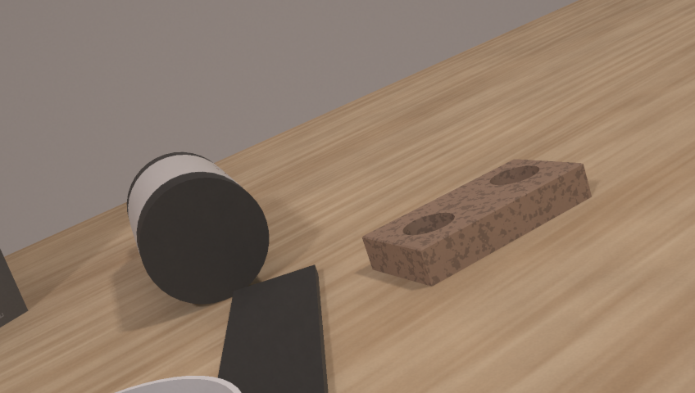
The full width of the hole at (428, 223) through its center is 18 mm.
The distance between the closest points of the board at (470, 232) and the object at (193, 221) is 40 mm.
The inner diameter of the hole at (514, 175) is 18 mm.
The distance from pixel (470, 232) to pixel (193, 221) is 99 mm.
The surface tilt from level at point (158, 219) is 90 deg.
